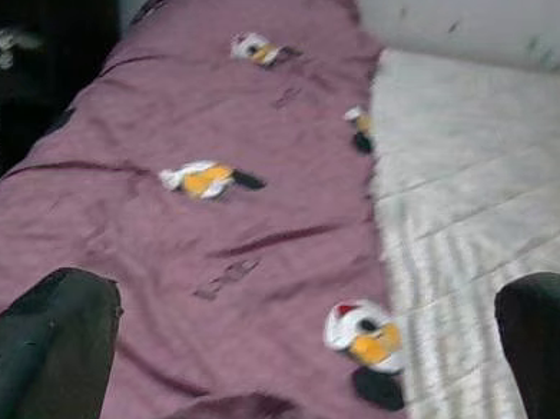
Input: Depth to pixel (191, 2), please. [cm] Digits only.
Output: 122.0
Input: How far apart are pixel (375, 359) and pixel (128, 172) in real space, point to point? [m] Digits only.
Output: 0.412
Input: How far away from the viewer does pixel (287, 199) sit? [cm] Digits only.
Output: 74.3
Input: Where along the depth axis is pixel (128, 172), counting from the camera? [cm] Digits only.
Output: 76.2
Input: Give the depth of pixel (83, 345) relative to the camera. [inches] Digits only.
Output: 3.1
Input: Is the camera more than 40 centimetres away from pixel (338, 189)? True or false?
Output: True.
